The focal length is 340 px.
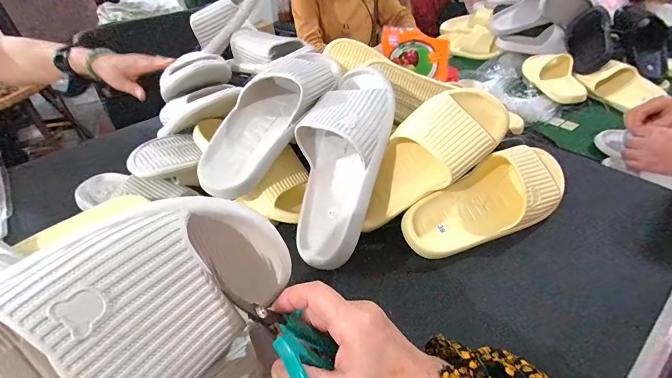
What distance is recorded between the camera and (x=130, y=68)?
0.615 meters

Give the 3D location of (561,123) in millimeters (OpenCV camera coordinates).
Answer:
(575, -168, 861)

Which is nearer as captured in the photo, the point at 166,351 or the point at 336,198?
the point at 166,351

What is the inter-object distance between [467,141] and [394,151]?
0.308ft

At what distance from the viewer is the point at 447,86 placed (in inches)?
22.64

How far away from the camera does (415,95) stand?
22.36 inches

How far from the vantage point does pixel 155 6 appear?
93.52 inches

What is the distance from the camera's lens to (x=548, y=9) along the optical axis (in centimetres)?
113.3

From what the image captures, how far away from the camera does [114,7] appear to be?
226.9 centimetres

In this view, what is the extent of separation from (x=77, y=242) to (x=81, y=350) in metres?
0.062

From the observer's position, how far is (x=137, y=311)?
0.189 metres

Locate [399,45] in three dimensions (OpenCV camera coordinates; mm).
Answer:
(153, -344, 810)

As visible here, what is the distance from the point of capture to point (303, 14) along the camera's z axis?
120.2cm

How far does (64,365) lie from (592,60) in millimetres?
1406

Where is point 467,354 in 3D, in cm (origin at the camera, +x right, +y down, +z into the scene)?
(10.0, 12.6, 25.6)

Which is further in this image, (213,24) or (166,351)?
(213,24)

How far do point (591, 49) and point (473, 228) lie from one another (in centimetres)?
99.5

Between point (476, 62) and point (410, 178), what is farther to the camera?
point (476, 62)

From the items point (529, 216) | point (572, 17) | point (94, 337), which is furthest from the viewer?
point (572, 17)

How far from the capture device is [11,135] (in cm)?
93.9

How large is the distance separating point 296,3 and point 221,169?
977 mm

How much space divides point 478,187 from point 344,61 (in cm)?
30.9

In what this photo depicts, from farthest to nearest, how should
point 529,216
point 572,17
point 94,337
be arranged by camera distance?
point 572,17 > point 529,216 > point 94,337
